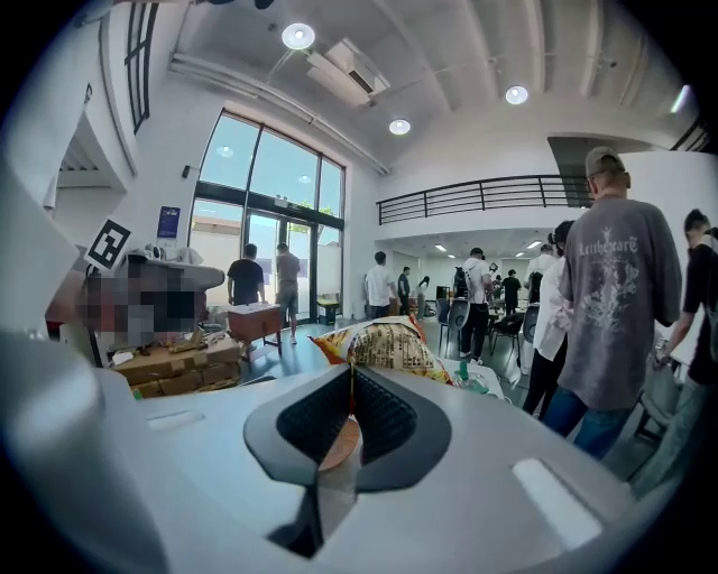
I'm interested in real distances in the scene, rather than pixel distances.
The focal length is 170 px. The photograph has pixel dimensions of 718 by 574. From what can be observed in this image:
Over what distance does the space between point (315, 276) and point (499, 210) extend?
4587 millimetres

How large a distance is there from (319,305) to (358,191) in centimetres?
339.7

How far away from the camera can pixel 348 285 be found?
14.519ft

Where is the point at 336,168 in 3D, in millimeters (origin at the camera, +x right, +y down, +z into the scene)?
(-583, -3279, 4373)

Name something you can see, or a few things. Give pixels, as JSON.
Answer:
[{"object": "packet", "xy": [381, 343]}, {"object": "bowl", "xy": [340, 443]}]

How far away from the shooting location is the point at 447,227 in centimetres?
388.4

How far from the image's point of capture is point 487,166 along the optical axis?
10.140 ft

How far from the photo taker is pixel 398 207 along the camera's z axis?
4838 mm

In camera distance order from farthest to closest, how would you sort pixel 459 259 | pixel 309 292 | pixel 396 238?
pixel 459 259 → pixel 396 238 → pixel 309 292

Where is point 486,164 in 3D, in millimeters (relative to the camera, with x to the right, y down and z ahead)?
(3230, -2926, 3095)

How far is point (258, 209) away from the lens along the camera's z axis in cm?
284.1

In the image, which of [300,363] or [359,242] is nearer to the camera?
[300,363]

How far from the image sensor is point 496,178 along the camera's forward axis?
2.95 m

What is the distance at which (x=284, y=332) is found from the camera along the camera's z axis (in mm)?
3234

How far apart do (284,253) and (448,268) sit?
263.11 inches

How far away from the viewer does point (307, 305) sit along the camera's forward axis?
12.811 ft

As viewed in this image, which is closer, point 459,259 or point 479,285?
point 479,285

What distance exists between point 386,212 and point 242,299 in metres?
4.62
